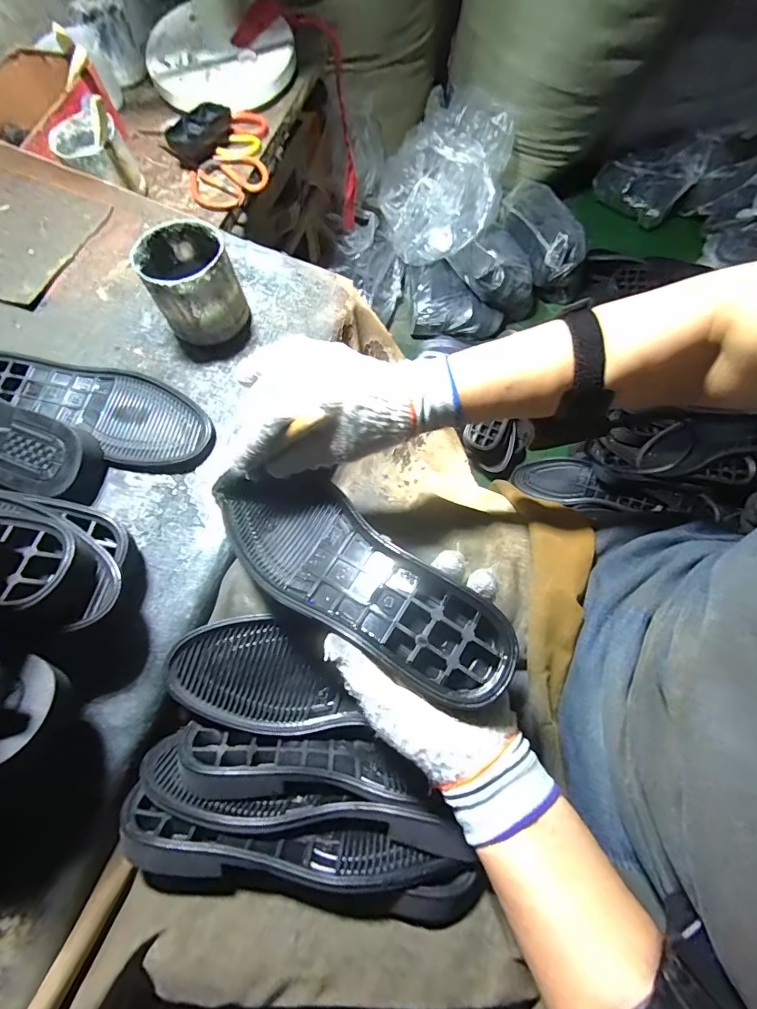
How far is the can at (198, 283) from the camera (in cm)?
44.6
